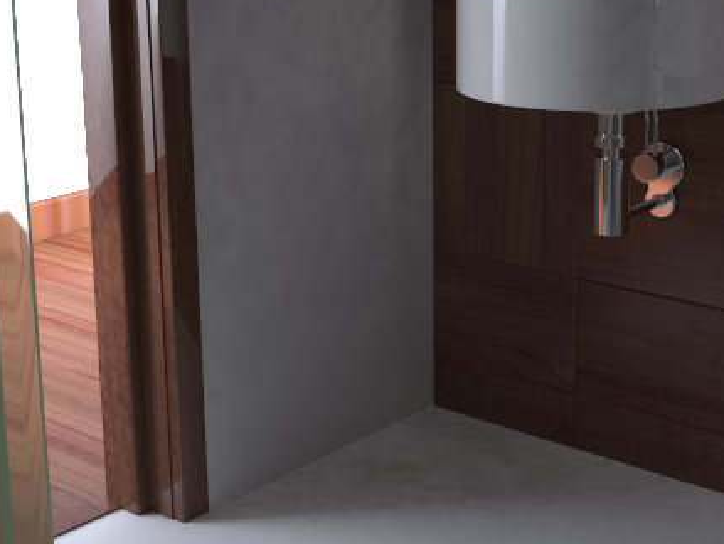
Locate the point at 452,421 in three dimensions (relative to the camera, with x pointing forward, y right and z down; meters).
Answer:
(2.86, 0.17, 0.28)

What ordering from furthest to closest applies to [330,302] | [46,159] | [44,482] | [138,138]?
[46,159] → [330,302] → [138,138] → [44,482]

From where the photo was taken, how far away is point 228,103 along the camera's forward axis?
2.35m

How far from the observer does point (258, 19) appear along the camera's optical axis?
2.37 meters

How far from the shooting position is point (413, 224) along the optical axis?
2.78 m

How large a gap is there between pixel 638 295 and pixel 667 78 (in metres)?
0.58

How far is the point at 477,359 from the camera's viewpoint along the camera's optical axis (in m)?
2.83

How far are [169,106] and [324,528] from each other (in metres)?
0.73

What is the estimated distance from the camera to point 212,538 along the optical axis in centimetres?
240

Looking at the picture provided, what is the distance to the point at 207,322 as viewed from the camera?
7.90 feet

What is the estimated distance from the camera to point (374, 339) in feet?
9.03

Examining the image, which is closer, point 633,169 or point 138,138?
point 138,138

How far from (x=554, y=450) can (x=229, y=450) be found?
1.99 ft

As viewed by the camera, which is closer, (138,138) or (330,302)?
(138,138)

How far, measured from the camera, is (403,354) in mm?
2827

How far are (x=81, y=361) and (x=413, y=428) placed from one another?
0.78 m

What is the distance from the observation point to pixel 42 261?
3.89m

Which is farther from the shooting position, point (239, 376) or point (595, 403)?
point (595, 403)

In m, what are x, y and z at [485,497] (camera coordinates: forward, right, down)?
(2.54, 0.20, 0.37)

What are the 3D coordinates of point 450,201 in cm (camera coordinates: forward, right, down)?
(279, 16, -13)

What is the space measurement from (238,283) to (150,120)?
331 mm

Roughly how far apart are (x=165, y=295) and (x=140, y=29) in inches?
16.6

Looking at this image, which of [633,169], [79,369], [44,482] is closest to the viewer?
[44,482]
